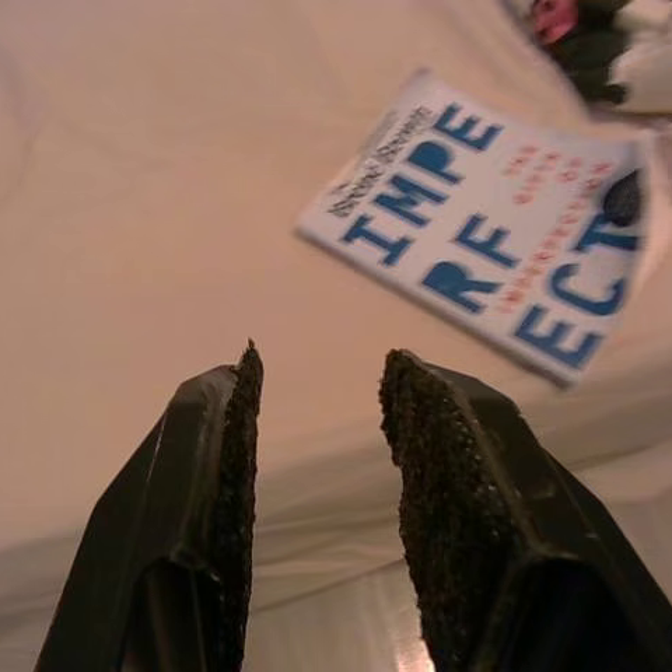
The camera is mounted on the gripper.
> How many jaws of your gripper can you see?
Two jaws
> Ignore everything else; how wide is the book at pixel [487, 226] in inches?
Maybe 7.7 inches.
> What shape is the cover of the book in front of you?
Rectangular
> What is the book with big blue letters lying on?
The book is lying on a pale, cream-coloured cloth.
